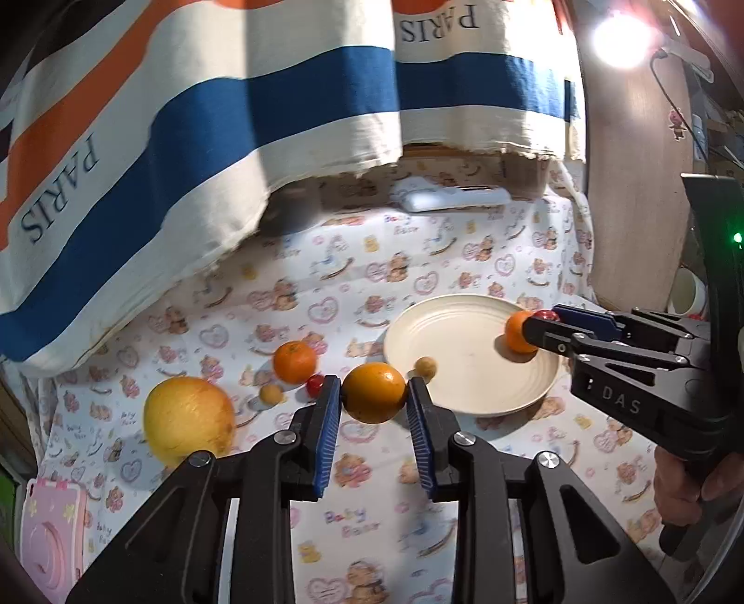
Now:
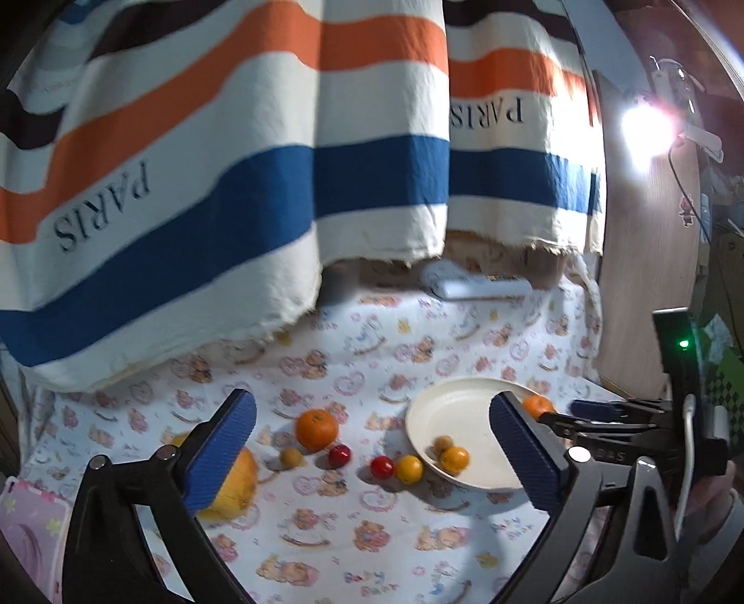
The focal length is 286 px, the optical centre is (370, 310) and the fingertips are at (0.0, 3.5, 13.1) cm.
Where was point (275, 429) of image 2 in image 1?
[257, 368]
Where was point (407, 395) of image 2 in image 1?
[387, 317]
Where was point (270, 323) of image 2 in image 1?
[211, 252]
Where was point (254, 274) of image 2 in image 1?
[189, 207]
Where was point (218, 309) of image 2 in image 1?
[169, 251]
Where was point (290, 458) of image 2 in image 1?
[268, 395]
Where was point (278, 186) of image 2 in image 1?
[202, 119]
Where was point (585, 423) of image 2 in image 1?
[586, 339]
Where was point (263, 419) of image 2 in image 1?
[243, 359]
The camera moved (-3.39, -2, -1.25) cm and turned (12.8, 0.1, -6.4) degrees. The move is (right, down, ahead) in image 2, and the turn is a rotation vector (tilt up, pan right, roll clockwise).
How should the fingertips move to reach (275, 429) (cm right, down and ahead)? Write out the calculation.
In image 1: (257, 368)
Lens distortion: large, but it mostly cancels out here
Corrected for the turn = (257, 368) rotated by (-12.8, -0.1, 6.4) degrees = (239, 424)
Shift in x = 239 - 275 = -36 px
Pixels from centre = 239 - 370 = -131 px
Depth = (focal length · move right - pixels from centre · move ahead) / shift = (286 · (-3.39) - (-131) · (-1.25)) / (-36) = (-969.54 - 163.75) / (-36) = -1133.29 / (-36) = 31.5 cm
Right of the camera ≈ -11.5 cm
Down from the camera ≈ 14.6 cm
Offset = (right, down, depth) - fingertips = (-11.5, 14.6, 31.5) - (0.0, 3.5, 13.1) = (-11.5, 11.1, 18.4) cm
Would closing now pinch that exact spot? no
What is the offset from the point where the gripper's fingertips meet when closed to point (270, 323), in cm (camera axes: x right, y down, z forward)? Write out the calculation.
In image 1: (211, 252)
Lens distortion: too large to triangulate
Depth by eye ≈ 17.8 cm
Right of the camera ≈ -6.5 cm
Down from the camera ≈ 0.9 cm
Offset = (right, down, depth) - fingertips = (-6.5, 0.9, 17.8) - (0.0, 3.5, 13.1) = (-6.5, -2.6, 4.7) cm
Would closing now pinch that exact spot? no
